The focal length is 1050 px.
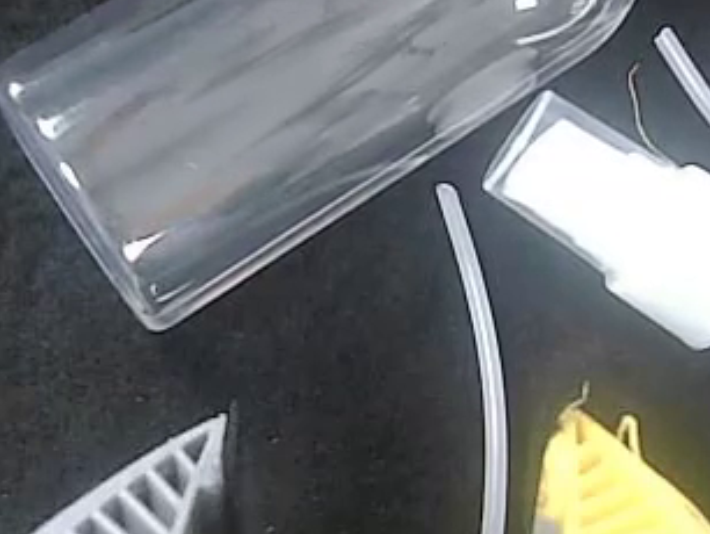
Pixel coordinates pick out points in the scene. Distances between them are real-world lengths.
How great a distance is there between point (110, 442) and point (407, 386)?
4.7 centimetres

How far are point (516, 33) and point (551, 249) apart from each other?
38mm

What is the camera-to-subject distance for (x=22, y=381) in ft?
0.542

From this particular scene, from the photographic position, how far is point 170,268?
0.441 feet

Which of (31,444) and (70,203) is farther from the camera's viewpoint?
(31,444)

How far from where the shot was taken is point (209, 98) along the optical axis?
0.139 m

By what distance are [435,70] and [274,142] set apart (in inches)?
1.01

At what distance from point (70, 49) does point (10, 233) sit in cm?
4.4

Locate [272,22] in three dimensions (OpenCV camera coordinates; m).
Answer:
(-0.011, -0.033, 0.143)

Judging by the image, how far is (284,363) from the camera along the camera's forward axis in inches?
6.59

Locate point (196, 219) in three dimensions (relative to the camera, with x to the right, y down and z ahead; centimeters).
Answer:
(-2.0, -0.6, 13.5)

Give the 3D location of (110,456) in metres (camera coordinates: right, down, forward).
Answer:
(-0.038, 0.029, 0.161)

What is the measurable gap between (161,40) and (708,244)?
0.080 m

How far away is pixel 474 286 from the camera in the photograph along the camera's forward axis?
16.9cm

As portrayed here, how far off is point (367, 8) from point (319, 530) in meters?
0.076

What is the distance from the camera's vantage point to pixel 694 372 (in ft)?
0.545

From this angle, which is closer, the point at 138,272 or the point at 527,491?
the point at 138,272

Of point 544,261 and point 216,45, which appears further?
point 544,261

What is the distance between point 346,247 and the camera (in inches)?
6.81

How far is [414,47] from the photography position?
146 millimetres

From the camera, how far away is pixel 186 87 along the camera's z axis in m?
0.139
